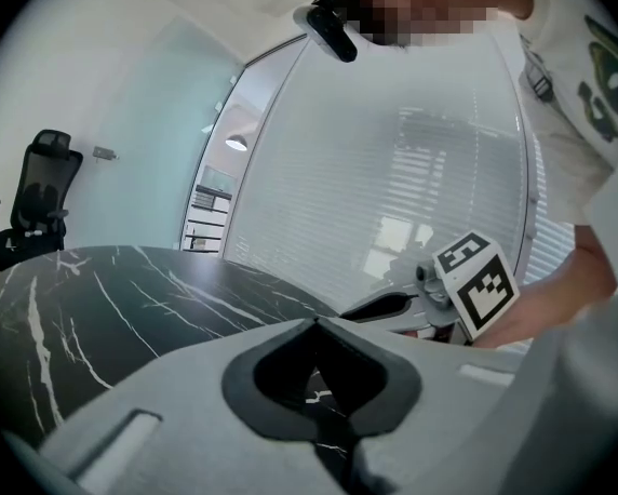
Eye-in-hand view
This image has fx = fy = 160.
> The point at column 425, row 222 from the point at column 298, row 170, distance (cm)? Digits only.
49.0
> Where along the depth axis is the point at column 406, row 128, counting from the camera (cm)? Digits only.
40.6
> Which is the closer of the two, the point at column 440, row 290 or the point at column 387, row 238?
point at column 440, row 290
